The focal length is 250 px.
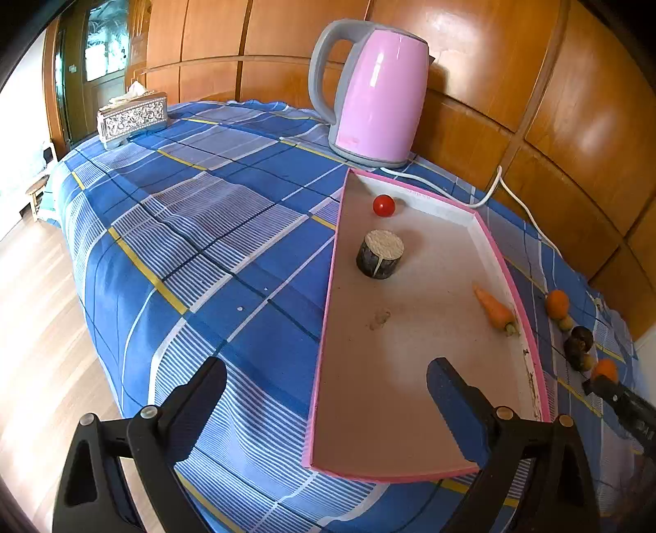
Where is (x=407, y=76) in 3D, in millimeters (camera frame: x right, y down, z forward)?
(119, -305, 258)

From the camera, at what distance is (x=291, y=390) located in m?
0.145

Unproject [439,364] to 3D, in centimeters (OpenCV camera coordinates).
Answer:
(4.9, 3.4, 9.7)

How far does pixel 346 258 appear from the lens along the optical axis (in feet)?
0.717

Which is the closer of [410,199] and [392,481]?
[392,481]

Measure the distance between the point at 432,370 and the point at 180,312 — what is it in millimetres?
165

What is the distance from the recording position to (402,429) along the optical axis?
0.135 m

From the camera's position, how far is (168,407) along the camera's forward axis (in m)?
0.066

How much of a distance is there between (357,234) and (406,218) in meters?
0.082

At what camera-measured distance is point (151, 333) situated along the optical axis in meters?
0.150

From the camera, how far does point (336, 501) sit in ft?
0.370

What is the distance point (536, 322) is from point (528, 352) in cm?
11.5

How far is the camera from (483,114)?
0.351 m

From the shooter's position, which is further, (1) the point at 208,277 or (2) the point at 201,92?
(2) the point at 201,92

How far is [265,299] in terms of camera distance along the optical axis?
0.584 feet

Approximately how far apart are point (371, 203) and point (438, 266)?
4.30 inches

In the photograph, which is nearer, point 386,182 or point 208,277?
point 208,277

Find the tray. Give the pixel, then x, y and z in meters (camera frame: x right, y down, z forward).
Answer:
[414,414], at (0.058, 0.084, 0.142)
